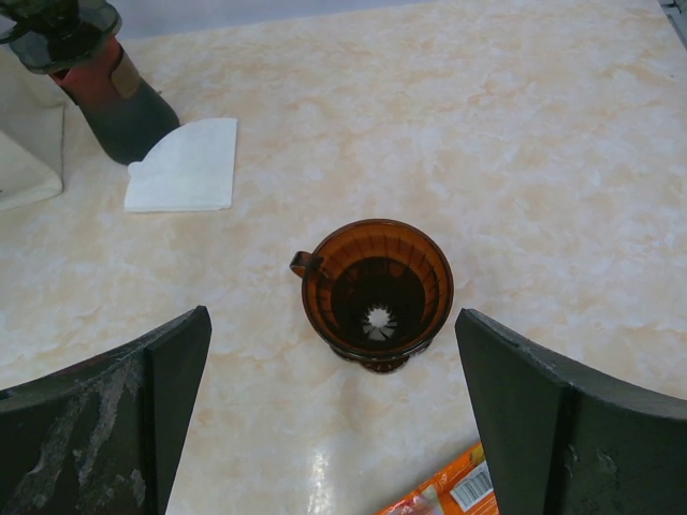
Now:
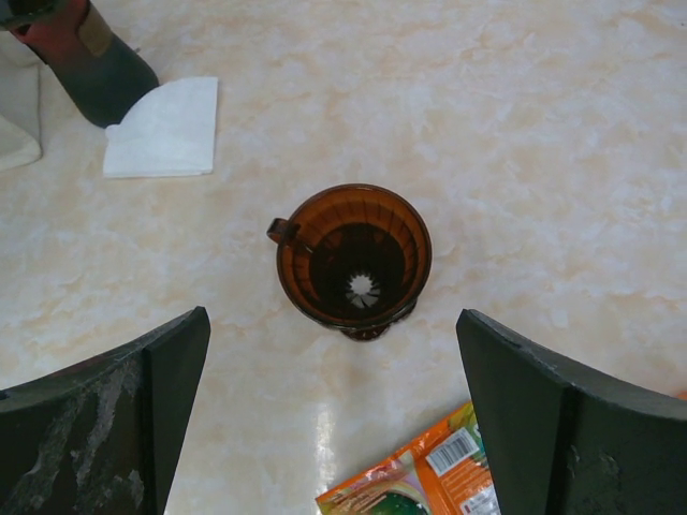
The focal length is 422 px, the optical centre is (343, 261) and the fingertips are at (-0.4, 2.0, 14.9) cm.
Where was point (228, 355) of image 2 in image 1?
[245, 388]
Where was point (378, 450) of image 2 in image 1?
[399, 485]
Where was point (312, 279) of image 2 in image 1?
[334, 311]
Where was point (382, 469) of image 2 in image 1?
[406, 504]
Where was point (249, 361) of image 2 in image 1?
[267, 393]
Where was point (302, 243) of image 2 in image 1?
[325, 275]
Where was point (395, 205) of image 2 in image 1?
[416, 239]
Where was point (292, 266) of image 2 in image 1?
[316, 298]
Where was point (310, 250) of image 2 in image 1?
[332, 282]
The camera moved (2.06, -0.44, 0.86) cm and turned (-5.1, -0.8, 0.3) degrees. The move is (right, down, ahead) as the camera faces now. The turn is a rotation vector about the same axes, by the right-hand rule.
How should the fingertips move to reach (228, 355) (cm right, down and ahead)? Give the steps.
Same point in image 1: (245, 388)
Lens distortion: small
Corrected for the turn = (245, 388) rotated by (5.1, 0.8, -0.3) degrees = (254, 348)
Parallax in x = 254 − 228 = 26 px
Pixels from centre = 254 − 343 = -89 px
Depth = (focal length × move right − pixels from centre × move ahead) ÷ parallax = (422 × 2.06 − (-89) × 0.86) ÷ 26 = (869.32 − (-76.54)) ÷ 26 = 945.86 ÷ 26 = 36.4 cm
Right of the camera = (x − centre x) × depth ÷ focal length = (228 − 343) × 36.4 ÷ 422 = -9.9 cm
Down from the camera = (y − centre y) × depth ÷ focal length = (355 − 261) × 36.4 ÷ 422 = 8.1 cm
From the fingertips = (right, down, depth) − fingertips = (-9.9, 8.1, 36.4) − (-0.4, 2.0, 14.9) = (-9.5, 6.1, 21.5) cm
Would closing now pinch that exact spot? no
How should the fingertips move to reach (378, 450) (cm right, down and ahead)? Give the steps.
Same point in image 1: (399, 485)
Lens distortion: small
Corrected for the turn = (399, 485) rotated by (5.1, 0.8, -0.3) degrees = (404, 439)
Parallax in x = 404 − 378 = 26 px
Pixels from centre = 404 − 343 = 61 px
Depth = (focal length × move right − pixels from centre × move ahead) ÷ parallax = (422 × 2.06 − 61 × 0.86) ÷ 26 = (869.32 − 52.46) ÷ 26 = 816.86 ÷ 26 = 31.4 cm
Right of the camera = (x − centre x) × depth ÷ focal length = (378 − 343) × 31.4 ÷ 422 = 2.6 cm
Down from the camera = (y − centre y) × depth ÷ focal length = (450 − 261) × 31.4 ÷ 422 = 14.1 cm
From the fingertips = (right, down, depth) − fingertips = (2.6, 14.1, 31.4) − (-0.4, 2.0, 14.9) = (3.0, 12.1, 16.5) cm
Would closing now pinch that exact spot? no
